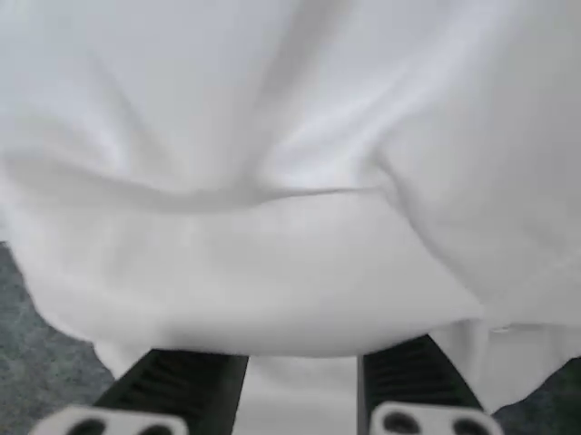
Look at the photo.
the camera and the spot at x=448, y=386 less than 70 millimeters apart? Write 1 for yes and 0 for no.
0
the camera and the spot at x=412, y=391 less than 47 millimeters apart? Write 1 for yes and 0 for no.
0
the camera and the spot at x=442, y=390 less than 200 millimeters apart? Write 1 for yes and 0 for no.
1
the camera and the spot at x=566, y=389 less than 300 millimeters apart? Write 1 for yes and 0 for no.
1
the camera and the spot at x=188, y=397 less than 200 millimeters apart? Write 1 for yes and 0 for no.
1
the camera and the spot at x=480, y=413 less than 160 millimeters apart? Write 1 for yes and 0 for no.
1
